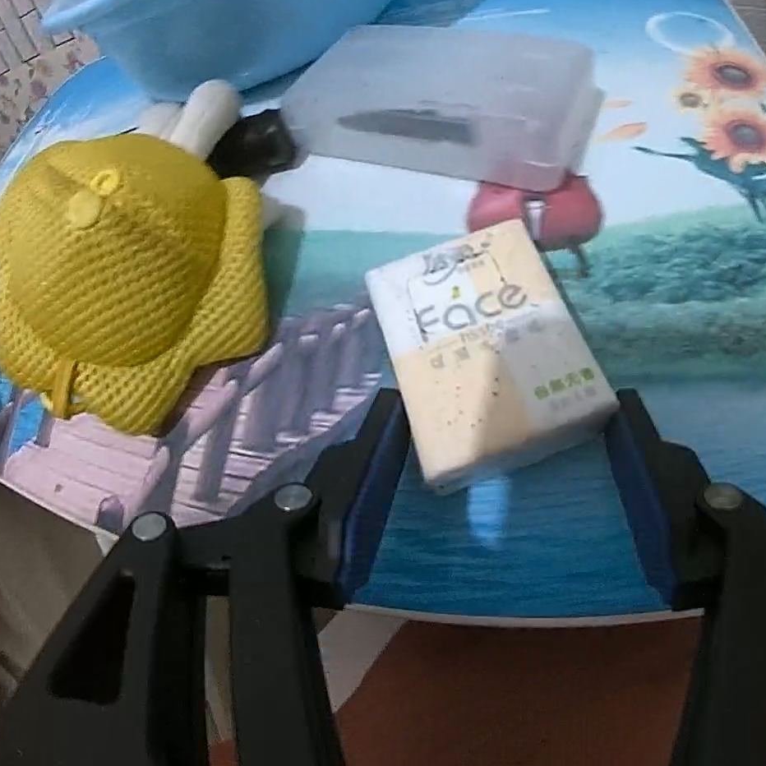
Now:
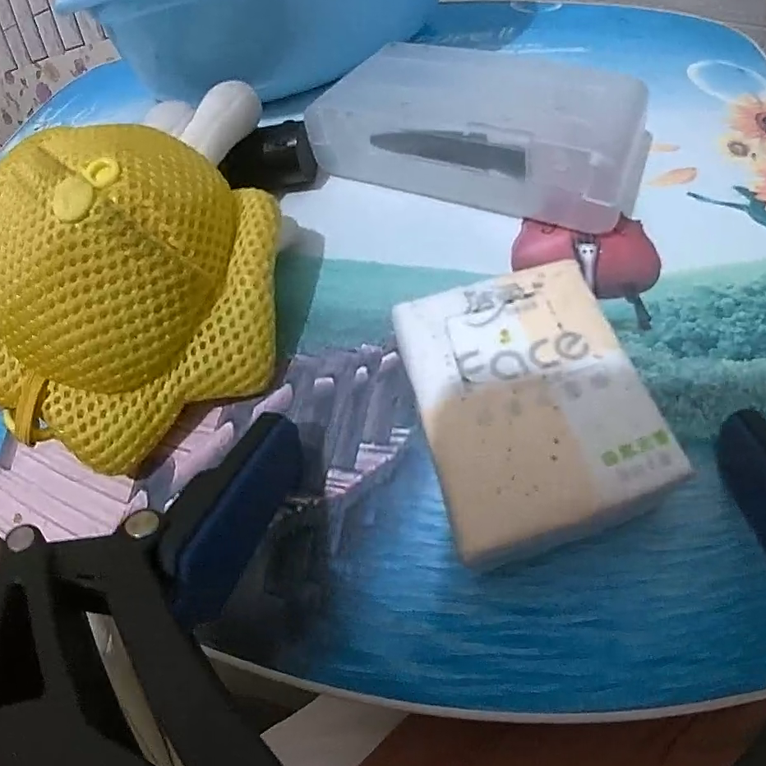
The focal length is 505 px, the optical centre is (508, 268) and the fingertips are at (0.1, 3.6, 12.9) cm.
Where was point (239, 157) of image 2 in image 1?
[225, 148]
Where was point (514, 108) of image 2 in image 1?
[461, 82]
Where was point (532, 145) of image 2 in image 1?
[474, 117]
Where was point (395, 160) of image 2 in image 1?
[361, 138]
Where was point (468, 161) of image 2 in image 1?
[423, 135]
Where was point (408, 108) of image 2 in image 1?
[368, 90]
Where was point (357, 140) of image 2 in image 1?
[327, 122]
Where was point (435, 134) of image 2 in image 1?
[391, 113]
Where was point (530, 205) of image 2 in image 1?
[482, 170]
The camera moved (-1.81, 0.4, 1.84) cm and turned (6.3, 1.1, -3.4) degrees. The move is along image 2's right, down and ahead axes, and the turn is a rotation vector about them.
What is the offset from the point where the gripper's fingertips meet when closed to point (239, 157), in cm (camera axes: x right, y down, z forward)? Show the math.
Match in image 1: (225, 148)
Lens distortion: too large to triangulate
Depth ~ 16.2 cm
Right of the camera ~ -9.8 cm
Down from the camera ~ -4.0 cm
Offset = (right, down, depth) - fingertips = (-9.8, -4.0, 16.2) - (0.1, 3.6, 12.9) = (-9.9, -7.6, 3.3) cm
Between the fingers? no
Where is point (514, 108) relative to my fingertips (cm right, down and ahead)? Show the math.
Match in image 1: (461, 82)
Lens distortion: small
With the camera's turn undone = (461, 82) rotated by (-6.3, -1.1, 3.4) degrees = (462, 140)
Parallax in x = 462 - 514 = -52 px
Pixels from centre = 462 - 508 = -46 px
Depth = (focal length * move right - pixels from centre * move ahead) / parallax = (505 * (-1.81) - (-46) * 1.84) / (-52) = (-914.05 - (-84.64)) / (-52) = -829.41 / (-52) = 16.0 cm
Right of the camera ~ 0.2 cm
Down from the camera ~ -5.2 cm
Offset = (right, down, depth) - fingertips = (0.2, -5.2, 16.0) - (0.1, 3.6, 12.9) = (0.1, -8.8, 3.1) cm
Between the fingers? no
